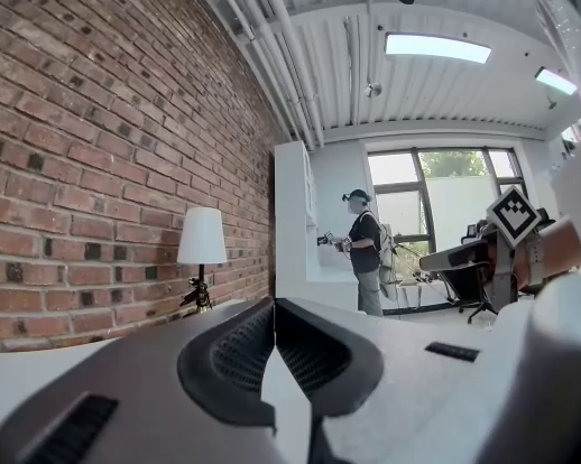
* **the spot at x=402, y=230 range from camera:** 2.5 m
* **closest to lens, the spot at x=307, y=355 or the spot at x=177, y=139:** The spot at x=307, y=355
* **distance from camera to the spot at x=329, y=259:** 2.3 m
